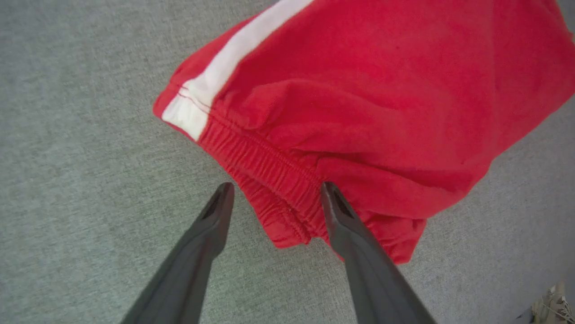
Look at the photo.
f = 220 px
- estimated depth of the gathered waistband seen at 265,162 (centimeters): 11.4
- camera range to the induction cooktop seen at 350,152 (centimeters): Not in view
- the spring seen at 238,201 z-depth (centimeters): Spring not found
